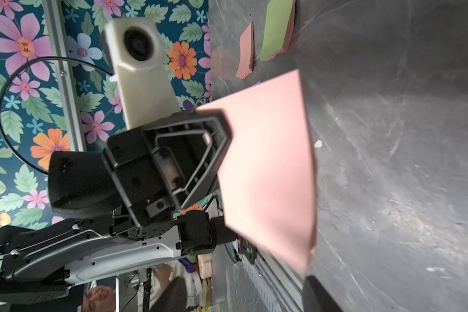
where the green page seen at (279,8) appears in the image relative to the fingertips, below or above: Above
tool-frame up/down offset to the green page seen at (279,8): Up: 14.1 centimetres
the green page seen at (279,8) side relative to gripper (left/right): Right
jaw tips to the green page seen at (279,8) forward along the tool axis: 29.4 centimetres
